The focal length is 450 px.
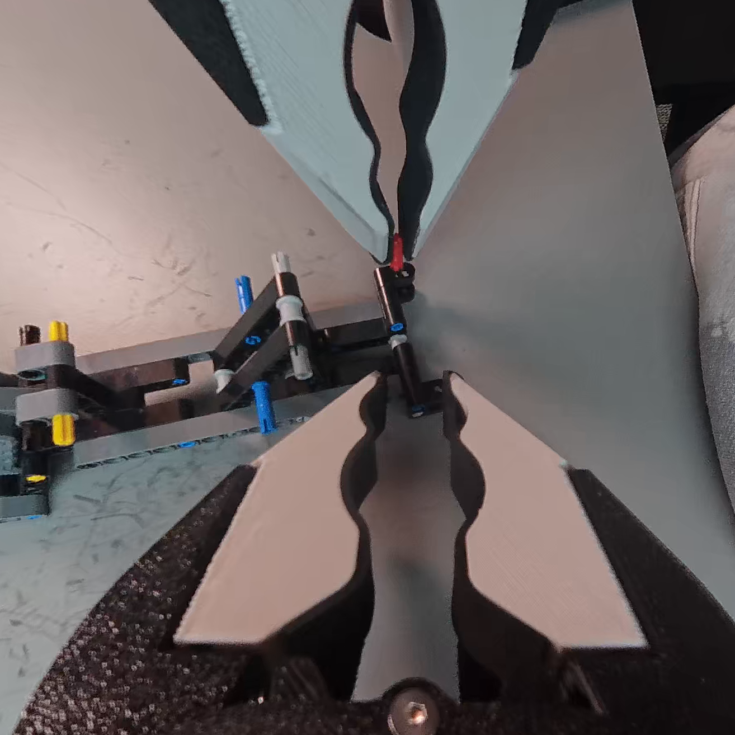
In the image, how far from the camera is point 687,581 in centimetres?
6.3

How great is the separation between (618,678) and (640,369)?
0.136 m

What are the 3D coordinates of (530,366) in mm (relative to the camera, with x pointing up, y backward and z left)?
(0, -167, -63)

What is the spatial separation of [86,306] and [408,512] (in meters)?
0.160

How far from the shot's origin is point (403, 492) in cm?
15.7

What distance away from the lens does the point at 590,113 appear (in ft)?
0.674

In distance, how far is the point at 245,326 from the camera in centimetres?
15.2

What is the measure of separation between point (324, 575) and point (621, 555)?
0.050 meters

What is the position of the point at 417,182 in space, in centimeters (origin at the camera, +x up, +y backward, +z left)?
(5.2, -13.6, -1.6)

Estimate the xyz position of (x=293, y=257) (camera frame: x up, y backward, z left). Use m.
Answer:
(0.044, -0.202, 0.029)

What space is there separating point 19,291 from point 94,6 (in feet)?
0.538

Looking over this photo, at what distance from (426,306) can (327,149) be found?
79 mm

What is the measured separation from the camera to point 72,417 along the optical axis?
0.142 m

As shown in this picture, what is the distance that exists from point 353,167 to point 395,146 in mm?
105

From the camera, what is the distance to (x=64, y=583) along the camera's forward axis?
0.544 ft

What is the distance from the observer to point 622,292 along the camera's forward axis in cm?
17.2

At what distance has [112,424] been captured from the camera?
0.537 ft

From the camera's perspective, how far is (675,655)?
52mm
